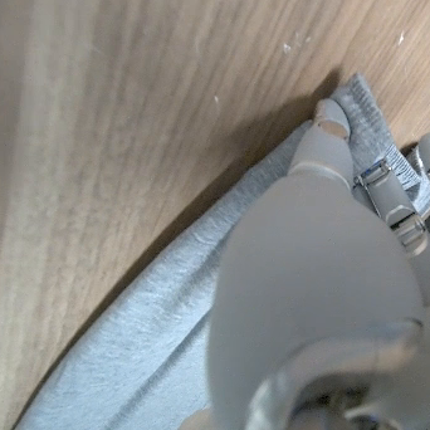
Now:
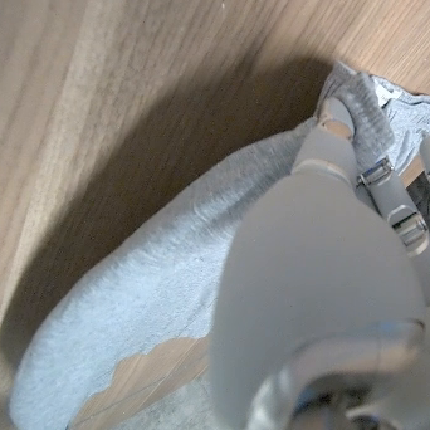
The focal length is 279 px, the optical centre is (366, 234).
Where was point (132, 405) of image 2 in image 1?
out of view
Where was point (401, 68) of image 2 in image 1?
[429, 112]
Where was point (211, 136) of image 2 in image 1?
hidden
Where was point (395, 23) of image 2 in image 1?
[425, 70]
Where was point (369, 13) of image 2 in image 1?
[397, 66]
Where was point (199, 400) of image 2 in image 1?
out of view
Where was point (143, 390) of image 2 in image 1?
out of view
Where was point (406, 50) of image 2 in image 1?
out of view
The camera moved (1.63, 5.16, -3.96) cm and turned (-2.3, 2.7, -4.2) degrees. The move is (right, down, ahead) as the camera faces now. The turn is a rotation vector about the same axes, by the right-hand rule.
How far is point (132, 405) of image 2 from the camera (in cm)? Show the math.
In image 1: out of view, so can't triangulate
Depth by eye ≈ 63.8 cm
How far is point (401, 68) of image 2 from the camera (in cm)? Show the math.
In image 1: (429, 112)
Lens distortion: small, but non-square pixels can throw off triangulation
Depth by eye ≈ 29.0 cm
